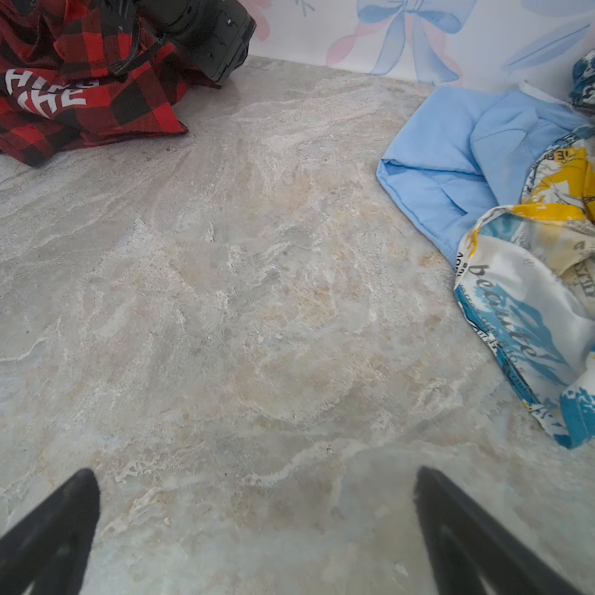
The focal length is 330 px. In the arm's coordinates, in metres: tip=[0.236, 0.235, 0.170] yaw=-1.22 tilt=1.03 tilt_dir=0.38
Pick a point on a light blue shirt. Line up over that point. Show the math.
Light blue shirt: pixel (441, 170)
Spot straight below the gripper: (267, 505)
Error right in the picture: about 0.198 m
Error up in the picture: about 0.296 m
Picture right, in the arm's axes = (cos(yaw), sin(yaw)) = (cos(-1.22), sin(-1.22)) = (0.344, -0.939)
Picture up, in the arm's axes = (-sin(yaw), cos(yaw)) = (0.939, 0.344)
Move = error right * picture right + error up * picture up = 0.198 * (0.344, -0.939) + 0.296 * (0.939, 0.344) = (0.346, -0.084) m
Target = tip + move = (0.236, 0.235) + (0.346, -0.084) = (0.582, 0.151) m
Length of the move = sqrt(0.346^2 + (-0.084)^2) = 0.356 m
Lined up before the move (within 0.02 m)? 0.356 >= 0.02, so no
